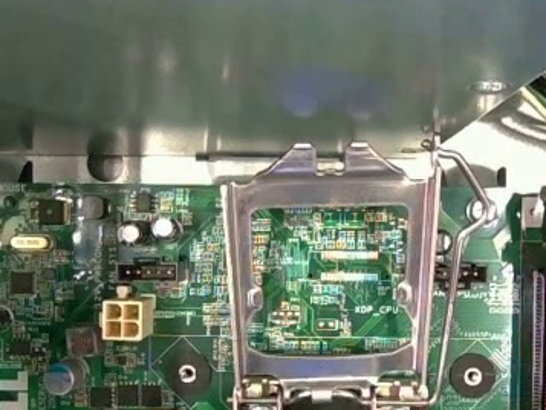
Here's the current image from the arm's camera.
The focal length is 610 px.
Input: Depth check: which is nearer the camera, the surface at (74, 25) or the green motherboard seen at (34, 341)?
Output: The surface at (74, 25).
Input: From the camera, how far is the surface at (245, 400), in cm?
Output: 15.3 centimeters.
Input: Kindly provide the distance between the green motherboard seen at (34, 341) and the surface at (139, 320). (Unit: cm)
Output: 3.3 centimeters.
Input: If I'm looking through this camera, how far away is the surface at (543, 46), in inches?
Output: 2.9 inches.
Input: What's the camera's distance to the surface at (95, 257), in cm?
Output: 16.1 centimeters.
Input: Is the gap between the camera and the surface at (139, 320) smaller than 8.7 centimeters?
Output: No.
